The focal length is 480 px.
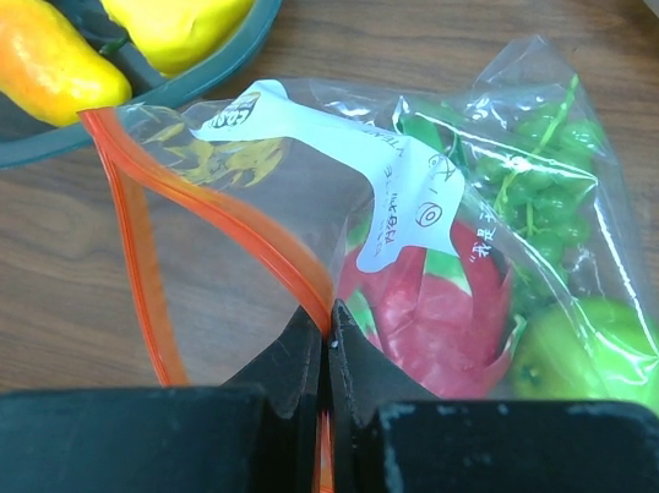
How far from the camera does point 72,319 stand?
35.0 cm

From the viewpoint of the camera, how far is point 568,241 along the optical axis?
256mm

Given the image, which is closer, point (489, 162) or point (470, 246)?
point (470, 246)

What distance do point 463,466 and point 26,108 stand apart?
35.1 cm

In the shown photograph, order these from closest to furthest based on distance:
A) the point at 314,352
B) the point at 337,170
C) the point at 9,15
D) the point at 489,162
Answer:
the point at 314,352
the point at 337,170
the point at 489,162
the point at 9,15

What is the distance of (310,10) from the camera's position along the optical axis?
31.3 cm

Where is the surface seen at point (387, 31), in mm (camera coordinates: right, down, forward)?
(37, -137, 305)

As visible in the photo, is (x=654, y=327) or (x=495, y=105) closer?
(x=654, y=327)

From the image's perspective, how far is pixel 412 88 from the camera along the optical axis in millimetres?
304

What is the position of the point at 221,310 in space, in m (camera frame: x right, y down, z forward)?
(-0.074, 0.044, 0.331)

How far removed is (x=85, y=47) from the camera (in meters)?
0.30

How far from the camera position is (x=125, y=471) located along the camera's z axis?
0.03 m

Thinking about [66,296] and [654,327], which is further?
[66,296]

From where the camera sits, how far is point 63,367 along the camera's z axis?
353mm

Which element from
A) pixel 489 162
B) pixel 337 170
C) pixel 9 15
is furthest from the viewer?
pixel 9 15

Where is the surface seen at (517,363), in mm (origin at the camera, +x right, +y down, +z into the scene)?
(91, 57, 233)

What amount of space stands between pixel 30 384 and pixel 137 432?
0.40 metres

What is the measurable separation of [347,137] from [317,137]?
1.3cm

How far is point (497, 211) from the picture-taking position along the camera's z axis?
250 millimetres

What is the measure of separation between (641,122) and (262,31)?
0.23 metres

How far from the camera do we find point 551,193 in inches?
10.03

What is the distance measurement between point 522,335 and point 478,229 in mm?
57

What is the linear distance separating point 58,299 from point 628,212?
15.13 inches
